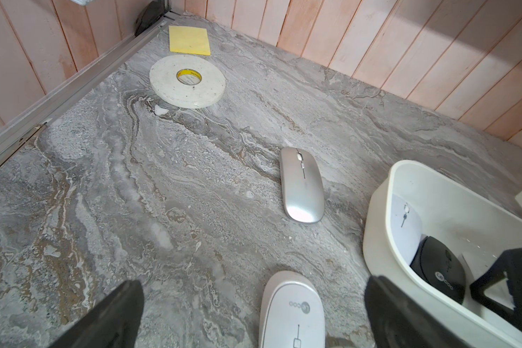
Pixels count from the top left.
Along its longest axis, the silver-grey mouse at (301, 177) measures 9.8 cm.
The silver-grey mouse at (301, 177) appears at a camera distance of 30.7 cm.
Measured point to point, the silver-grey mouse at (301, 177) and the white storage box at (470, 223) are 24.2 cm apart.
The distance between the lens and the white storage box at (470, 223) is 32.2 cm.
